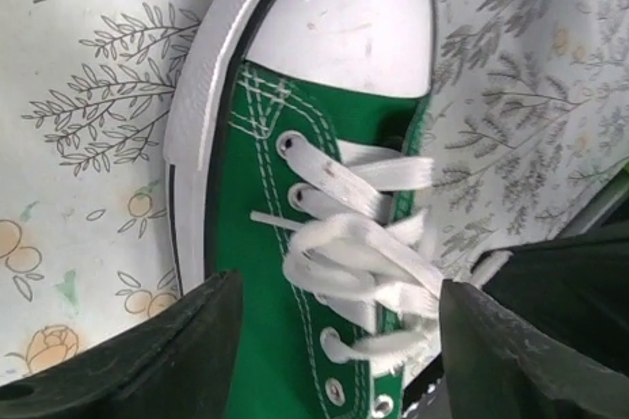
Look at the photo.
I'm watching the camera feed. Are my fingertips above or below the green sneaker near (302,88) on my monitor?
Below

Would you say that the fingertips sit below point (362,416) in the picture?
No

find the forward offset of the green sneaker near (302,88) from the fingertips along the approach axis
Approx. 62 millimetres

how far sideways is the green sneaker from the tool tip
Left by 13 millimetres

